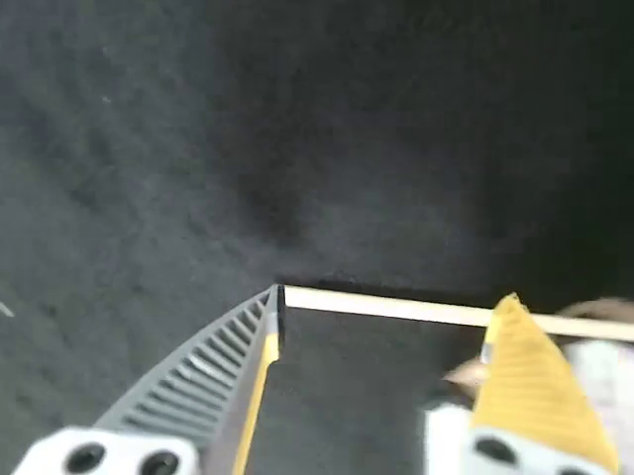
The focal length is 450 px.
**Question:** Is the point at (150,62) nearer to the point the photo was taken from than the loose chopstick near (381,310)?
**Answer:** Yes

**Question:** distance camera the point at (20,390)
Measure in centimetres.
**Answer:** 16.3cm

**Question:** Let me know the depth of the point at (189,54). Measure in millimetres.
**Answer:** 117mm

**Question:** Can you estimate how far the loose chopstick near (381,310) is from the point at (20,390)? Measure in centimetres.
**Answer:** 13.3cm

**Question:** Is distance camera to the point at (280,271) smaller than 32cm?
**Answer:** Yes

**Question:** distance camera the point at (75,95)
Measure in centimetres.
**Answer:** 12.0cm

